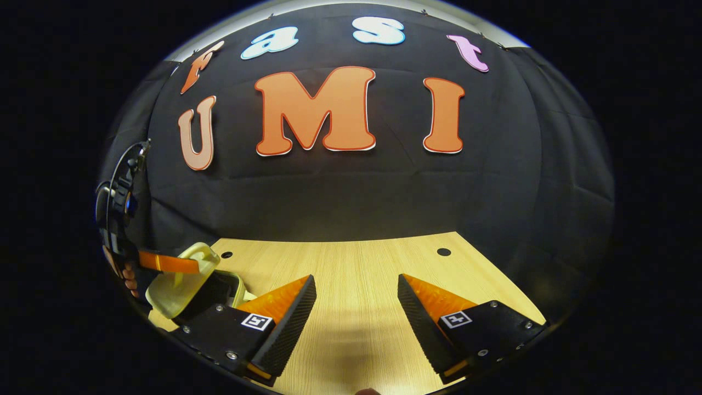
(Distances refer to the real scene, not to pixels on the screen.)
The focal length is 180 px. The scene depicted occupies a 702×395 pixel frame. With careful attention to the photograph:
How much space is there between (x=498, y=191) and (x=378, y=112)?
2.084 ft

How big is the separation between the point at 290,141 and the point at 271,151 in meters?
0.069

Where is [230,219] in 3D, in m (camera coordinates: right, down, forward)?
(-0.499, 0.075, 0.590)

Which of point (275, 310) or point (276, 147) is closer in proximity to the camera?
point (275, 310)

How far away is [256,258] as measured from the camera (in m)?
0.550

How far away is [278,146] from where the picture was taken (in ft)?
1.539

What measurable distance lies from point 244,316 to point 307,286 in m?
0.067

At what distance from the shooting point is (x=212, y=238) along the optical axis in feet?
2.076

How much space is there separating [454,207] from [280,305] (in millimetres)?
686

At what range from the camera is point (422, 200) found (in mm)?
585

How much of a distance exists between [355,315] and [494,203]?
753mm

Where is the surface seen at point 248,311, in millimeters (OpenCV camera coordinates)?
(-67, 79, 76)

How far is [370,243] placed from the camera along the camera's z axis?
645 mm

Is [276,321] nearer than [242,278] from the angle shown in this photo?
Yes

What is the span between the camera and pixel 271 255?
22.50 inches

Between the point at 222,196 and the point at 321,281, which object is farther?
the point at 222,196

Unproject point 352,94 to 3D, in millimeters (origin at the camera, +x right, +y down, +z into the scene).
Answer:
(1, -346, 404)

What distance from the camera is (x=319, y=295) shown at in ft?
1.322

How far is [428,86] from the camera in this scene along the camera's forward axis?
390 mm

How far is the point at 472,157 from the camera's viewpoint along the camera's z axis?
1.655ft

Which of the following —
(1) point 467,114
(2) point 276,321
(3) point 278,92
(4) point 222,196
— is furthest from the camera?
(4) point 222,196

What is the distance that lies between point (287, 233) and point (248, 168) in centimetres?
31.3

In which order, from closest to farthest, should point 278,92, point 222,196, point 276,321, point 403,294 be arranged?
1. point 276,321
2. point 403,294
3. point 278,92
4. point 222,196
